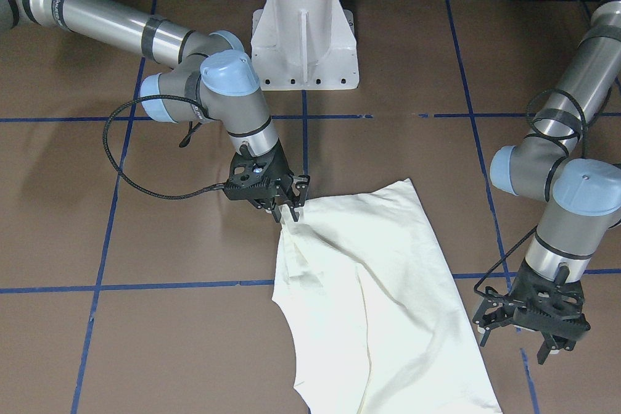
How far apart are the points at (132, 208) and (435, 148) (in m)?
0.670
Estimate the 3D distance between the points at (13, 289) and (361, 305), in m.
0.658
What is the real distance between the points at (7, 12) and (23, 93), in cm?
33.1
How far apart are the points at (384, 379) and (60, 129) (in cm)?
88.4
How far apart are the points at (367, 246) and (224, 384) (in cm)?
36.7
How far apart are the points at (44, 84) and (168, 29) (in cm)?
47.9
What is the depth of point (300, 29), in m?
0.940
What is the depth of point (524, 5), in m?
1.193
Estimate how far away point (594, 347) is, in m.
0.809
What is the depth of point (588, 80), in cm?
67.6
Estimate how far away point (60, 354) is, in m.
0.754
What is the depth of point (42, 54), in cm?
103.3
